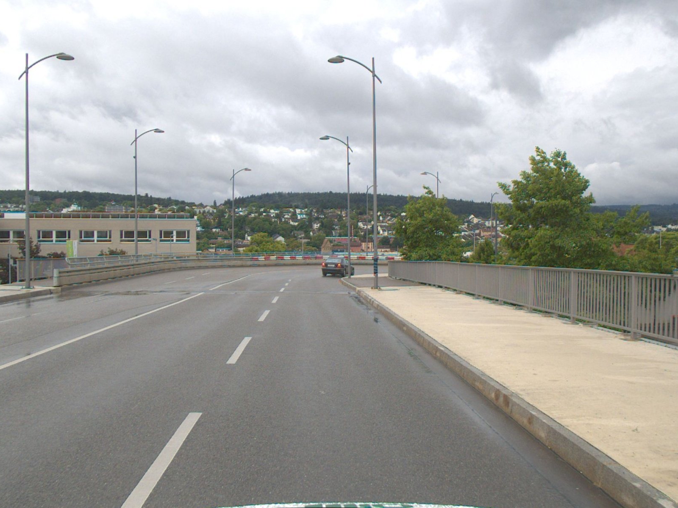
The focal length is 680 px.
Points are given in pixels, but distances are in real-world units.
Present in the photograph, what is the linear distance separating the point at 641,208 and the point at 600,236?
191cm

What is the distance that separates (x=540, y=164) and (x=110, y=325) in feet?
69.9

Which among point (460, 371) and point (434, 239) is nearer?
point (460, 371)

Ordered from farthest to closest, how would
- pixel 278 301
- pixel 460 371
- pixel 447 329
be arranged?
pixel 278 301, pixel 447 329, pixel 460 371

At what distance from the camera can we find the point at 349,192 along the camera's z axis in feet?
142

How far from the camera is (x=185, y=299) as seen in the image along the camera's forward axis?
71.6 ft

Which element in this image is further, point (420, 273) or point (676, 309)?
point (420, 273)

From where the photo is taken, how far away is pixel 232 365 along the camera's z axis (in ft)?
30.3

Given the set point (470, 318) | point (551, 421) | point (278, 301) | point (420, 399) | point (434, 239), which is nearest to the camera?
point (551, 421)

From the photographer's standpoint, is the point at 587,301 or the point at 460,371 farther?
the point at 587,301

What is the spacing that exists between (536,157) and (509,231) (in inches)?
134

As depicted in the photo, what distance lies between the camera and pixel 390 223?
129 ft

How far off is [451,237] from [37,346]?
30.1 m

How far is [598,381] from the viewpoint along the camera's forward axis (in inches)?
282

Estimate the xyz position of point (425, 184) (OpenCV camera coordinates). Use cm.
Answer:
(491, -378, 3893)

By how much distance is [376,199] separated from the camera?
26.6 meters

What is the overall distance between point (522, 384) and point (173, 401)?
3.62 m

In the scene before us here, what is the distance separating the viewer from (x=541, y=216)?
96.2 ft

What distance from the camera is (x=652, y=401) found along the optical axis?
6.27 m

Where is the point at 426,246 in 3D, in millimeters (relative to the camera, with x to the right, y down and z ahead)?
(4759, -405, 37557)

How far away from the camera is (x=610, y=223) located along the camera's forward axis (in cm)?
2887

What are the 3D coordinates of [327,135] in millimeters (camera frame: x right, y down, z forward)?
(-719, -7167, 43205)

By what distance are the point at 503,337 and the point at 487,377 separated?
10.8ft
